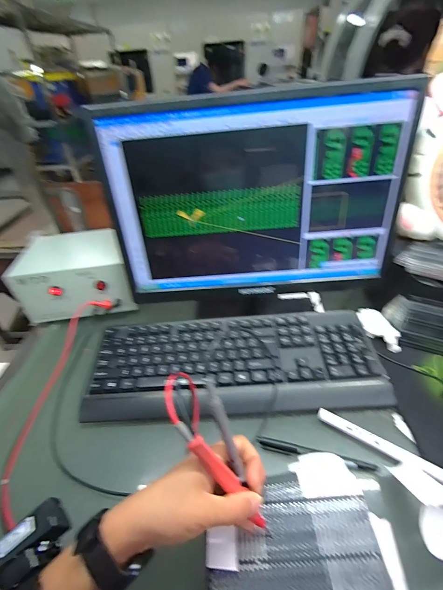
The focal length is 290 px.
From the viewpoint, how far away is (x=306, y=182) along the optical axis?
1.348 ft

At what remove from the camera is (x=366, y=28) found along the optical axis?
1738 millimetres

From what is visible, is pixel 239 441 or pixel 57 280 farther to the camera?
pixel 57 280

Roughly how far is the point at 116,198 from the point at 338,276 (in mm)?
376

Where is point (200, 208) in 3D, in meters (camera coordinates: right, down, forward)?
(-0.031, -0.130, 0.431)

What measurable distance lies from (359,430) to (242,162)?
78.6 centimetres

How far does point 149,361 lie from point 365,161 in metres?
0.42

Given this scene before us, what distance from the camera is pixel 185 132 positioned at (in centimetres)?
38.3

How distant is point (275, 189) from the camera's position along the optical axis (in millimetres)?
417

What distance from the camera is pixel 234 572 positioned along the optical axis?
254mm

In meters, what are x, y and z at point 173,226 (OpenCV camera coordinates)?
(-0.075, -0.106, 0.443)

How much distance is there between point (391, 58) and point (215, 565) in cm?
166.8

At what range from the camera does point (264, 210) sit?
0.43 meters

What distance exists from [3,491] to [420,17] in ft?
5.70

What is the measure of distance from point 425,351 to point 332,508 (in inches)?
11.90

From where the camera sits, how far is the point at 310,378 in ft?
1.33

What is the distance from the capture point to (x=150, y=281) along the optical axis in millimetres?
486

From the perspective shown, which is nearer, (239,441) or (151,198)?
(239,441)

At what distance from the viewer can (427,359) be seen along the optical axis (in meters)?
0.45

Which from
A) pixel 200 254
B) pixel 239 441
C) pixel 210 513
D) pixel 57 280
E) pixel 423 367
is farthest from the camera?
pixel 200 254

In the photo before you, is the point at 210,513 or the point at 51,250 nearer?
the point at 210,513

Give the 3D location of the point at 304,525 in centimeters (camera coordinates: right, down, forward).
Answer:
(7.9, 22.1, 27.4)

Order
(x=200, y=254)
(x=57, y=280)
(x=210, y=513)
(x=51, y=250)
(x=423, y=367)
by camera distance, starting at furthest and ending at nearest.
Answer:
(x=200, y=254), (x=51, y=250), (x=57, y=280), (x=423, y=367), (x=210, y=513)
